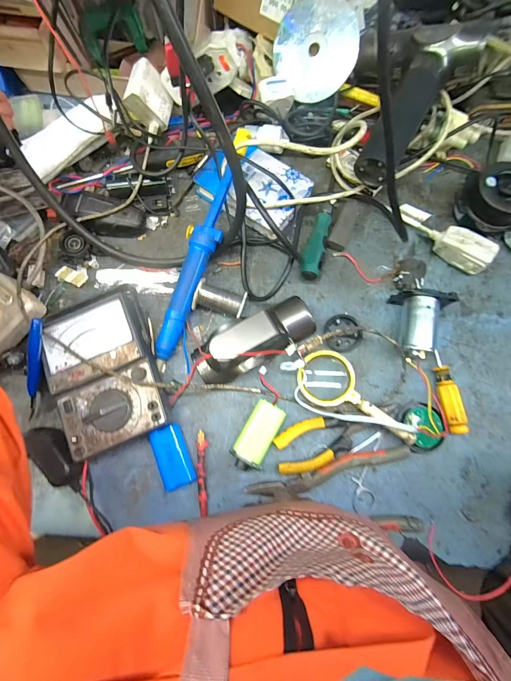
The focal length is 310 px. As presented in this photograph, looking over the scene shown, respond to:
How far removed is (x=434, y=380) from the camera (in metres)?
0.380

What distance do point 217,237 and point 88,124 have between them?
27.8cm

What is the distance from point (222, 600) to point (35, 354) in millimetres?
313

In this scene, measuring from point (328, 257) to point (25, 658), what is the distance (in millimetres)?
443

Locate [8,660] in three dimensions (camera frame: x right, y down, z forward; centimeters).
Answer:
(-9.8, 12.7, 12.3)

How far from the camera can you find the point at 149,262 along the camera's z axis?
0.425 m

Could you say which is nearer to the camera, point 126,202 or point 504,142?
point 126,202

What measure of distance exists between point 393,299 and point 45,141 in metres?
0.517

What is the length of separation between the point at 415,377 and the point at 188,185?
1.373 feet

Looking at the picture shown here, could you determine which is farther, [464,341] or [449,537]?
[464,341]

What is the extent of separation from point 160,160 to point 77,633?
50.5 centimetres

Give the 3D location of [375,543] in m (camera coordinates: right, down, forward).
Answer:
(0.095, 0.160, 0.243)

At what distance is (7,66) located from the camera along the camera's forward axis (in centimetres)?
45.0

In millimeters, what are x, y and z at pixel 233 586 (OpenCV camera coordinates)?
(-14, 153, 192)

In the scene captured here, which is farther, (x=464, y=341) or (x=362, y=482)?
(x=464, y=341)

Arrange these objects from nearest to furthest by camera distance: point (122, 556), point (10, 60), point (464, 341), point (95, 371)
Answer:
point (122, 556), point (95, 371), point (464, 341), point (10, 60)

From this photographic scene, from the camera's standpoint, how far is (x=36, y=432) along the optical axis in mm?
345

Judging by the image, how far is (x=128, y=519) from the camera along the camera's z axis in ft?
1.152

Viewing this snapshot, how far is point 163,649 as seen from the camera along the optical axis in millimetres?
154

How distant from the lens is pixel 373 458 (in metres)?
0.350

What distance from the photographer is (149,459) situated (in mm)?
368

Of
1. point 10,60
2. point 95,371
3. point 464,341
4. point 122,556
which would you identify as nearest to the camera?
point 122,556

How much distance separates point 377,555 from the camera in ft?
0.768
